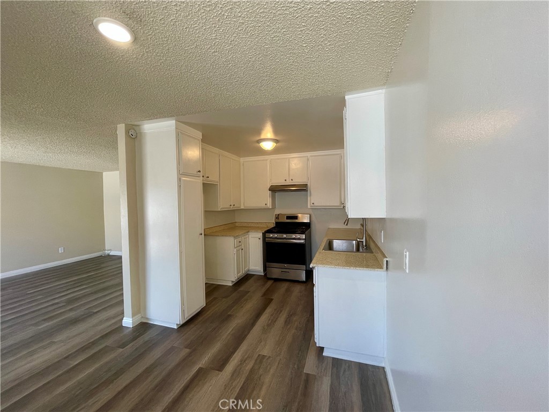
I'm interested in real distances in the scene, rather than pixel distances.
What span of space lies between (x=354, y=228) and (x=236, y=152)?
2.67m

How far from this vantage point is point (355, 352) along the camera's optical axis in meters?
1.83

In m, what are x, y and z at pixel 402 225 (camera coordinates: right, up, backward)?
(0.79, -0.12, -1.27)

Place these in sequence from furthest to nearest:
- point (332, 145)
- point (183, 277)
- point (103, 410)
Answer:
point (332, 145) → point (183, 277) → point (103, 410)

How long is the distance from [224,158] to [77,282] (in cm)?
363

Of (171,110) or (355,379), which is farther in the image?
(171,110)

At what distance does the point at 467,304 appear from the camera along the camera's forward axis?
0.60 metres

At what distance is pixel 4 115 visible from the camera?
6.61ft

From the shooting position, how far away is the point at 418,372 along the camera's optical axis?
0.98 metres

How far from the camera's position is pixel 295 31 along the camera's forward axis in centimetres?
108

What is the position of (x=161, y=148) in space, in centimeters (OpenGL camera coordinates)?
(-129, 66, -236)

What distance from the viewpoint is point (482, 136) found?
0.52m

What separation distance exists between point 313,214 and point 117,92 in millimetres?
3526

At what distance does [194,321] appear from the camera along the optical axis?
2510 millimetres

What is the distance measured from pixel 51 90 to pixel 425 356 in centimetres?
297

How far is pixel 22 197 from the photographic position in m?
4.46

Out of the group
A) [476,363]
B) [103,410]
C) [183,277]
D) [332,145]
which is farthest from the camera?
[332,145]

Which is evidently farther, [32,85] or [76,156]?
[76,156]

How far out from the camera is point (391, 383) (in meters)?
1.49

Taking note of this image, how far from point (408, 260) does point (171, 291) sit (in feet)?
7.84

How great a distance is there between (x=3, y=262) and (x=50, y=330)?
3442 millimetres

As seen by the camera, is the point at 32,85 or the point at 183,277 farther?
the point at 183,277

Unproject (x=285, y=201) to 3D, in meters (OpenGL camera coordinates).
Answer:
(0.24, 0.10, -4.45)
